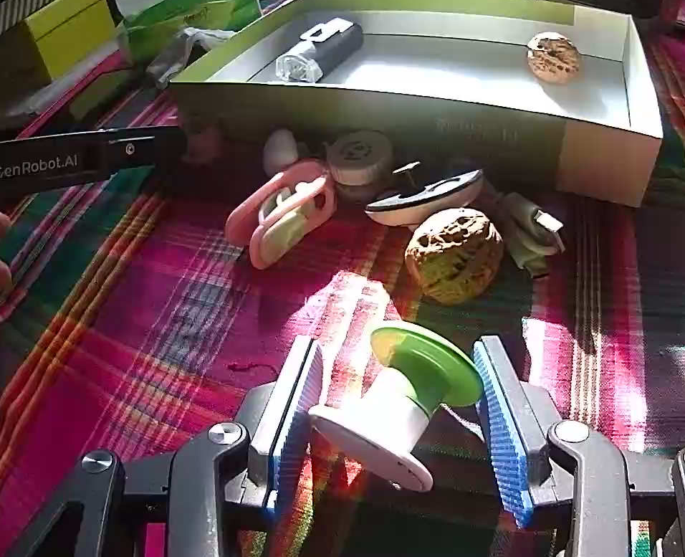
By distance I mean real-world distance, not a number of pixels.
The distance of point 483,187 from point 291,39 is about 220 mm.
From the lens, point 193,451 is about 77 mm away.
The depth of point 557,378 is 118 mm.
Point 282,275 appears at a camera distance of 165 mm.
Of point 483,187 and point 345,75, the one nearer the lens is point 483,187.
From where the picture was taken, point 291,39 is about 294 mm away.
